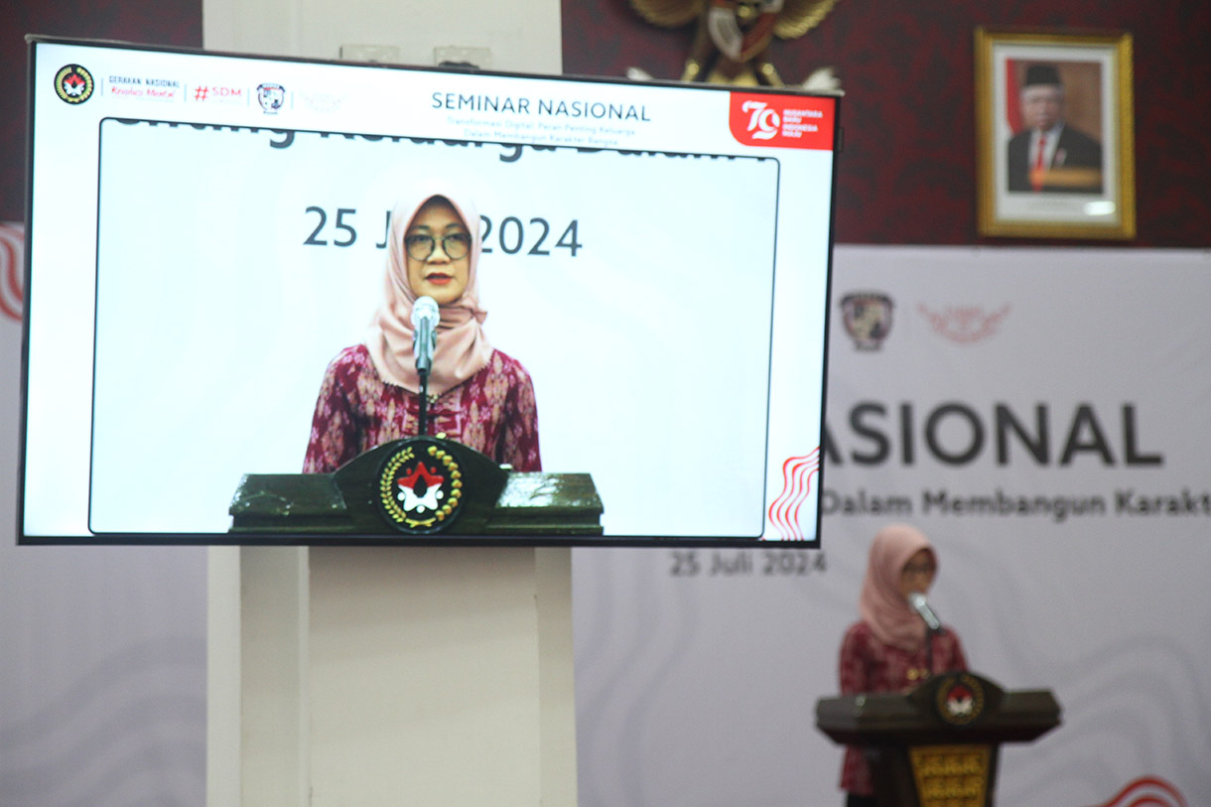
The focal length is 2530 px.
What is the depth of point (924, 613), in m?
6.012
